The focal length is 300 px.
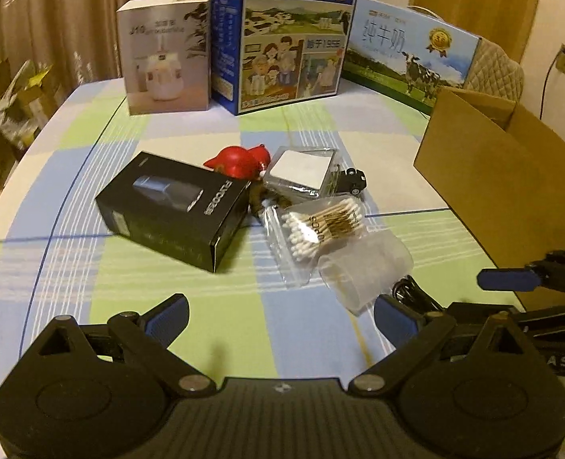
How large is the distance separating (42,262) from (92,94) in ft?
1.353

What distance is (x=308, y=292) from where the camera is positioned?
246mm

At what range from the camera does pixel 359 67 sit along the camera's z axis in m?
0.565

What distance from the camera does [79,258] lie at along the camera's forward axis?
0.237 metres

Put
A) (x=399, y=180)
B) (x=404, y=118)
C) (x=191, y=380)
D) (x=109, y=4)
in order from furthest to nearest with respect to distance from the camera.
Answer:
1. (x=109, y=4)
2. (x=404, y=118)
3. (x=399, y=180)
4. (x=191, y=380)

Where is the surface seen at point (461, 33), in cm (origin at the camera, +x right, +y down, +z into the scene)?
(32.6, -35.7, 38.4)

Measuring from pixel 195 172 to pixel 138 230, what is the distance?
7.5 cm

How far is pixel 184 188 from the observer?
251 mm

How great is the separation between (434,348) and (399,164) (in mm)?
361

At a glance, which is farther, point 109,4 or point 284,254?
point 109,4

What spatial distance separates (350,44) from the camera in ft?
1.774

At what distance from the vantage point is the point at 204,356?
0.199 metres

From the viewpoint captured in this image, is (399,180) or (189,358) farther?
(399,180)

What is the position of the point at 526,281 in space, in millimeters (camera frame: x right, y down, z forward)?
(186, 40, 169)

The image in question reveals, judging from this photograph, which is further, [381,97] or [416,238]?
[381,97]

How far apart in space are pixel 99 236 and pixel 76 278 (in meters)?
0.051

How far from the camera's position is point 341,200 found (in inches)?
10.77

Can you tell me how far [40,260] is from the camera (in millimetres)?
226

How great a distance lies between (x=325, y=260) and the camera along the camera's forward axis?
9.91 inches

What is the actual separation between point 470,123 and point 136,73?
0.452 m

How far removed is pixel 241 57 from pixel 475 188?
0.346m

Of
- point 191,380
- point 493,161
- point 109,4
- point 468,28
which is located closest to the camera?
point 191,380

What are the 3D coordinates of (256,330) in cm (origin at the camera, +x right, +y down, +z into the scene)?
(-2.0, 7.7, 21.8)
